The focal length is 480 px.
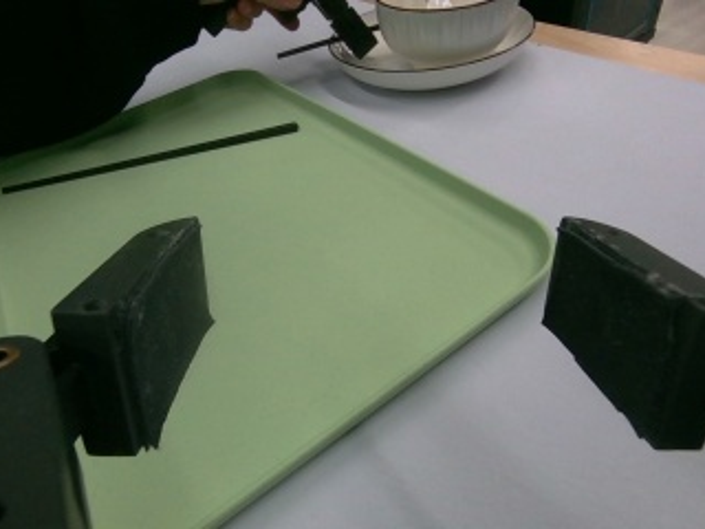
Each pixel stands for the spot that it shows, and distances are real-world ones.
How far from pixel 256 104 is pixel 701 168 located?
33.6 centimetres

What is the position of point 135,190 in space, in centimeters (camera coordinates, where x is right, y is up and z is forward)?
(-15.8, 5.4, 34.8)

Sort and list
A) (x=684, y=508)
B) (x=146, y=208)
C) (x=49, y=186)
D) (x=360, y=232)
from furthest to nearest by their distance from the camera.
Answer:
(x=49, y=186), (x=146, y=208), (x=360, y=232), (x=684, y=508)

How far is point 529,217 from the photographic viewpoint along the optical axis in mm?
251

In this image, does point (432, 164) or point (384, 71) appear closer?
point (432, 164)

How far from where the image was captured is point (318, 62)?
49.1cm

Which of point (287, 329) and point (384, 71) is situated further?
point (384, 71)

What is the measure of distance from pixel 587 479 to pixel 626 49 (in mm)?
401

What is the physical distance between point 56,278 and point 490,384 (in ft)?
0.846

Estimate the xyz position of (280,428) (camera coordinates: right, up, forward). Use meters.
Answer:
(-0.030, -0.068, 0.198)

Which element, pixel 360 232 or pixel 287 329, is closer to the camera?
pixel 287 329

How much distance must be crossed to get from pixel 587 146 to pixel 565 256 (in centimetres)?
25.6

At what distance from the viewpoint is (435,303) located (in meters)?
0.234

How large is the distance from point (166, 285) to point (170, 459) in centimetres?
14.3

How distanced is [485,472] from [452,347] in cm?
5.3

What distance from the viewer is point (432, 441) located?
7.36 inches

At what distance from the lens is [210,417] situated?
207 millimetres

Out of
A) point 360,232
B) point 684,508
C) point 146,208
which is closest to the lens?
point 684,508

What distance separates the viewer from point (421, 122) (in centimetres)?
37.0

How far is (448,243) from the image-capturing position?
0.262 m

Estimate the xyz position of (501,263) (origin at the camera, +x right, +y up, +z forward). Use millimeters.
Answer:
(76, 1, 246)

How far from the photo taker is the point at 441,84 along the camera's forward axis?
1.228 feet

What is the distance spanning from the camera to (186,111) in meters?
0.437
